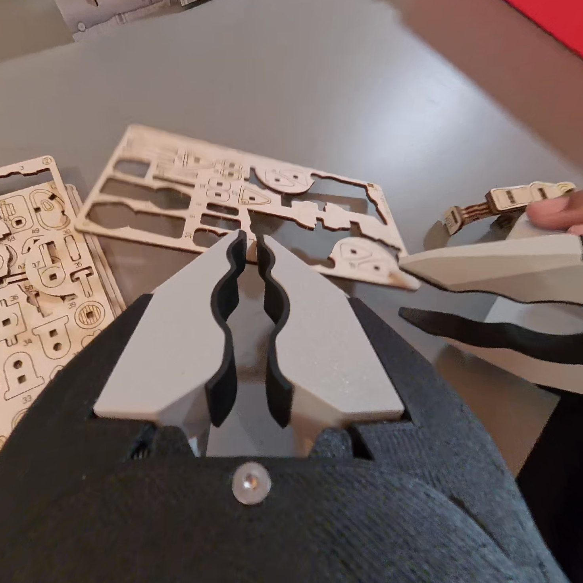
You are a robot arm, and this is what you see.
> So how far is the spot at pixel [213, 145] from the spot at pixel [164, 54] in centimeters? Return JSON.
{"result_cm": 10}
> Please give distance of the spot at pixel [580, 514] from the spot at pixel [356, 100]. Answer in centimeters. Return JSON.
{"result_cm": 30}
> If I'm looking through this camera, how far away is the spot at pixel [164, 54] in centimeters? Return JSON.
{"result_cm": 22}
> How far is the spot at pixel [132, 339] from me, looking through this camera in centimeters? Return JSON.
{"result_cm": 8}
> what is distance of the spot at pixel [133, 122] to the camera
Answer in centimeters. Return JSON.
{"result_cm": 20}
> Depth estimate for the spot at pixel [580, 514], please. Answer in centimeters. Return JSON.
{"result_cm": 21}
